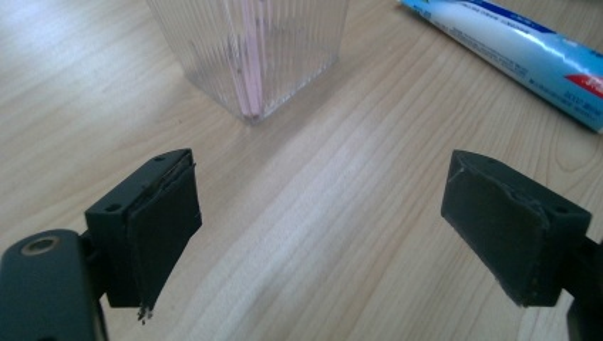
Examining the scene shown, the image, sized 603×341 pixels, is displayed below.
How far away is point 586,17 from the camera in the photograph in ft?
0.90

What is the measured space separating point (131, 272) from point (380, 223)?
138mm

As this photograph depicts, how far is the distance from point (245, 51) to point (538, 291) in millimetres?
152

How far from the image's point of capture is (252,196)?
18.7 cm

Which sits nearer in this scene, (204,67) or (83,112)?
(204,67)

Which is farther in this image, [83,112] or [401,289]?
[83,112]

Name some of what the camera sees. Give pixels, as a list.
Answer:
- clear ribbed square cup [249,49]

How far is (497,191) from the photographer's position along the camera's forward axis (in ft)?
0.25

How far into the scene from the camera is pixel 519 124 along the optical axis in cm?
21.4

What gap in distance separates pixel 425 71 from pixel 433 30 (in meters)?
0.05

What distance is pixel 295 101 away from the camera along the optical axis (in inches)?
8.84

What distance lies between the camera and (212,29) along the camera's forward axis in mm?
158

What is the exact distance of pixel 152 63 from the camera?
246 mm

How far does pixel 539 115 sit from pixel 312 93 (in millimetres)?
163

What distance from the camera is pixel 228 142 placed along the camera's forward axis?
207 millimetres

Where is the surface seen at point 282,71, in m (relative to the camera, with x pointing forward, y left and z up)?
(0.198, 0.012, 0.063)

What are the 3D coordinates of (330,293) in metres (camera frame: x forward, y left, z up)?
(0.160, -0.015, -0.064)

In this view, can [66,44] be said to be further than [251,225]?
Yes
